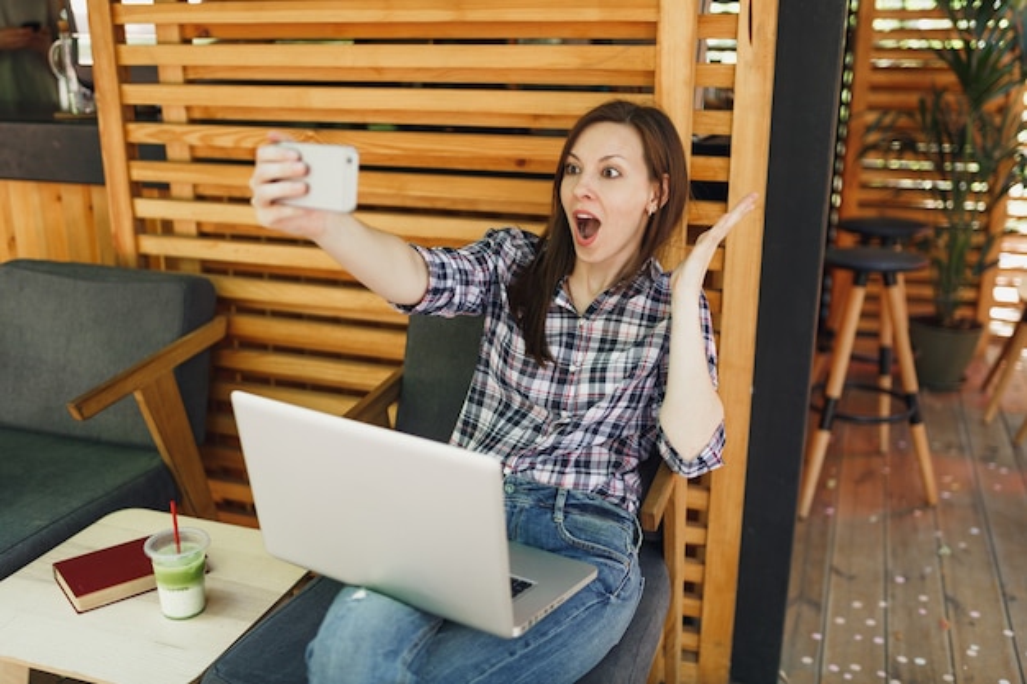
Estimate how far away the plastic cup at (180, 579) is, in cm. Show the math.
Edges: (182, 527), (182, 620)
Real size ≈ 15.3 cm
Size in pixels = 620 - 527 = 93 px
Focal length ≈ 1040 px
Depth = focal length * real size / size in pixels = 1040 * 15.3 / 93 = 171.1 cm
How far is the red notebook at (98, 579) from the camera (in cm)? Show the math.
Edges: (61, 589), (151, 562)
Real size ≈ 16.2 cm
Size in pixels = sqrt((151 - 61)^2 + (589 - 562)^2) = 94 px
Depth = focal length * real size / size in pixels = 1040 * 16.2 / 94 = 179.2 cm
